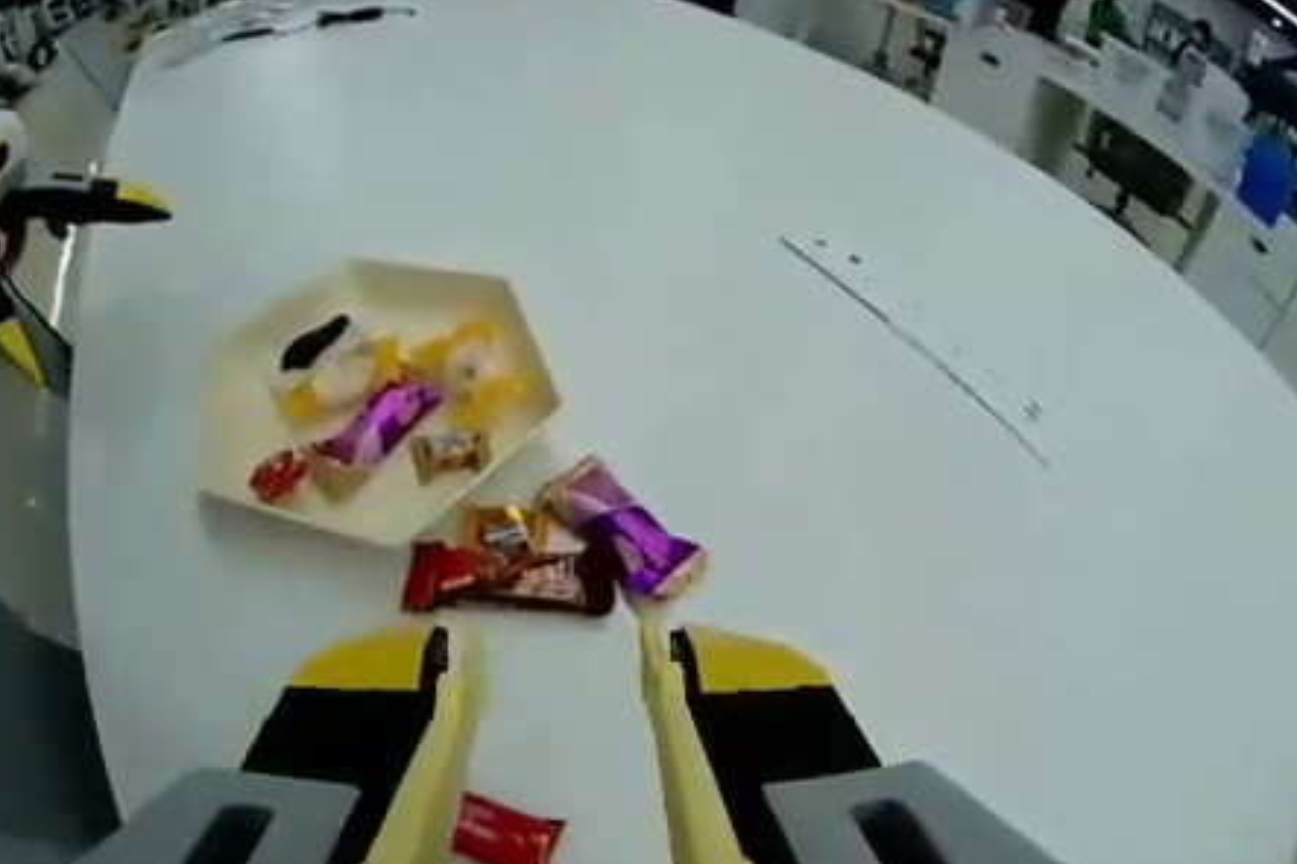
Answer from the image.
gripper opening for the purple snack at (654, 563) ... 4 cm
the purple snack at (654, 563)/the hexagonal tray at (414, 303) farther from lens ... the hexagonal tray
